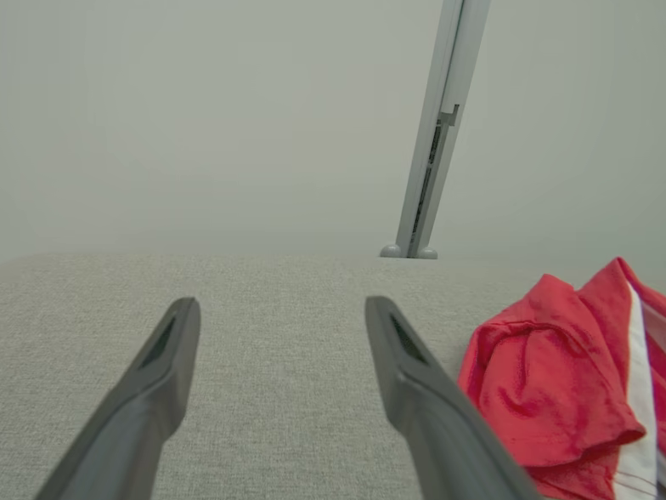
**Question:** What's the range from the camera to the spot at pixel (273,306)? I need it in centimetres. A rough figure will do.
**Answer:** Estimated at 36 centimetres.

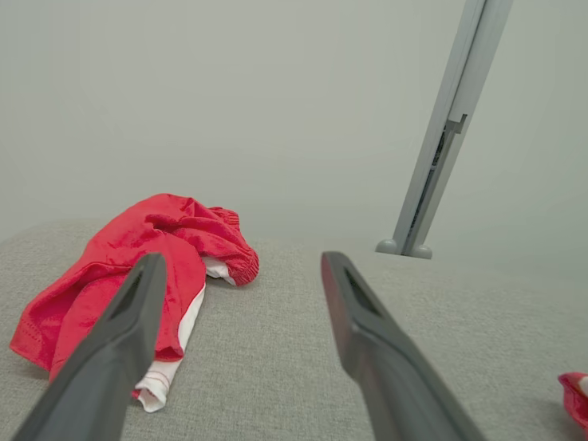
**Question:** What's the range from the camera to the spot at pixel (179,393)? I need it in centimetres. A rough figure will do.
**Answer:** Estimated at 24 centimetres.

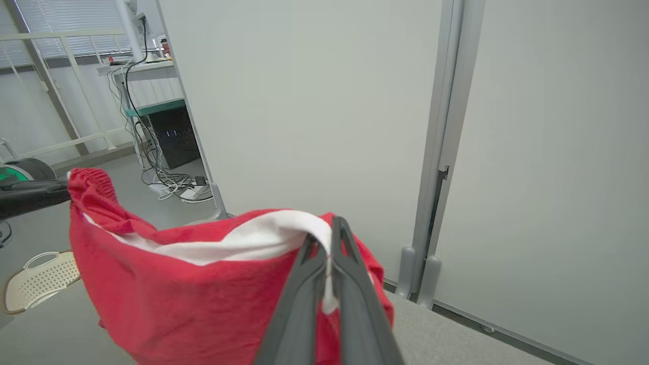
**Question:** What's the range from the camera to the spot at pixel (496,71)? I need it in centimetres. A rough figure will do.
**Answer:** Estimated at 44 centimetres.

